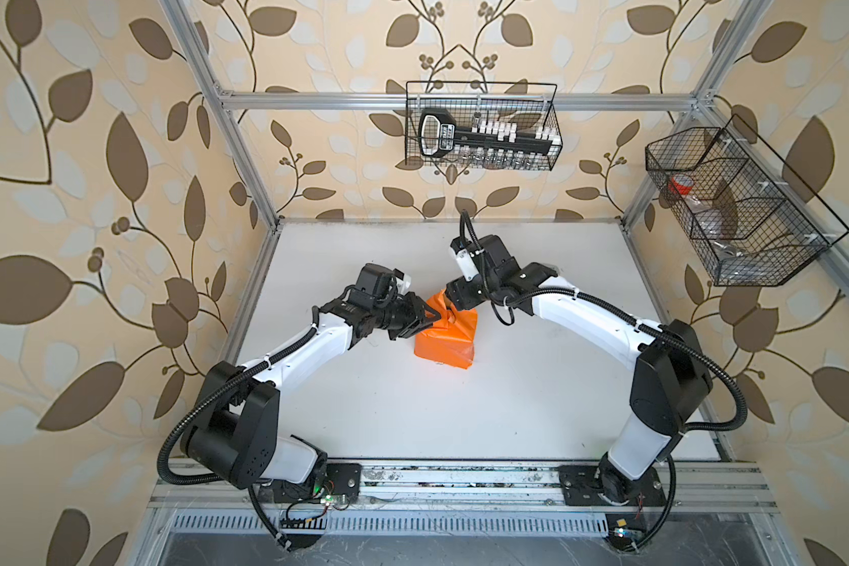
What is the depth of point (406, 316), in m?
0.75
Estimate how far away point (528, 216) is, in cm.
125.5
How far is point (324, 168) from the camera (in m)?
1.11
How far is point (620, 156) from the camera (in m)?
1.07
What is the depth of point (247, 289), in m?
1.12
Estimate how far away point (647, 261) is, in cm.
117.8
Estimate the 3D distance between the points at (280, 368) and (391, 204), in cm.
80.5
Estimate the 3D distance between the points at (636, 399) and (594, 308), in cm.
12.8
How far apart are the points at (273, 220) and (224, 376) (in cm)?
89.0
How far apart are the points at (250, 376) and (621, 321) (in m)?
0.48
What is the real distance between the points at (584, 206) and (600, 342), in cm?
79.9
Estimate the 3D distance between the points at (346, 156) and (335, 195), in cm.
15.2
